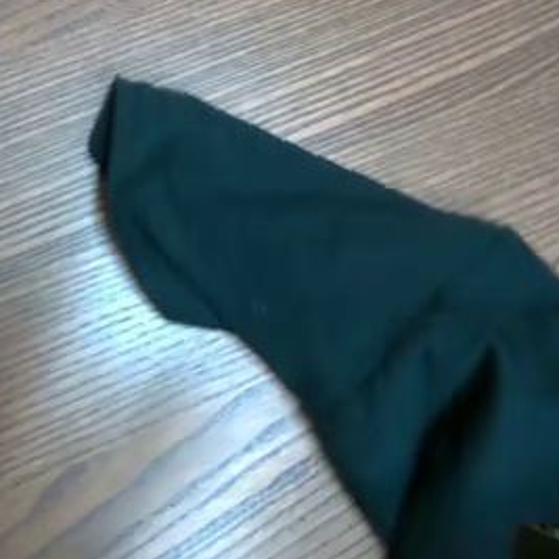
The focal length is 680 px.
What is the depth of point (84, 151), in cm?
29.3
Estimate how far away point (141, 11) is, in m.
0.298
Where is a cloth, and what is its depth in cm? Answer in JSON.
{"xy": [446, 361], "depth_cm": 30.4}
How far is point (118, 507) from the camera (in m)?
0.290
